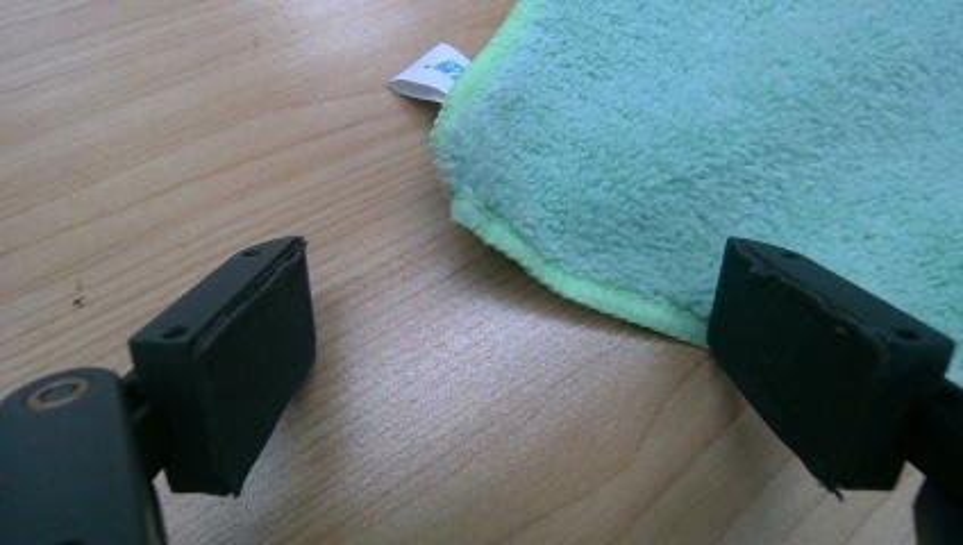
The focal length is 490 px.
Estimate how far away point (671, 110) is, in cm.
10.8
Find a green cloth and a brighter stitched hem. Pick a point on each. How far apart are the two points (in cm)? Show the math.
Green cloth: pixel (657, 128), depth: about 10.7 cm
Brighter stitched hem: pixel (639, 309), depth: about 10.2 cm
Difference in the image plane: about 4.0 cm
Depth difference = 10.7 - 10.2 = 0.5 cm
Straight-line distance = sqrt(difference in the image plane^2 + depth difference^2) = sqrt(4.0^2 + 0.5^2) = 4.0 cm
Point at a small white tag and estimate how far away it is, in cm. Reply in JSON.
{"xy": [425, 82], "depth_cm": 12.3}
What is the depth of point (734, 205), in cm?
9.8
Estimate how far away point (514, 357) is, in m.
0.099
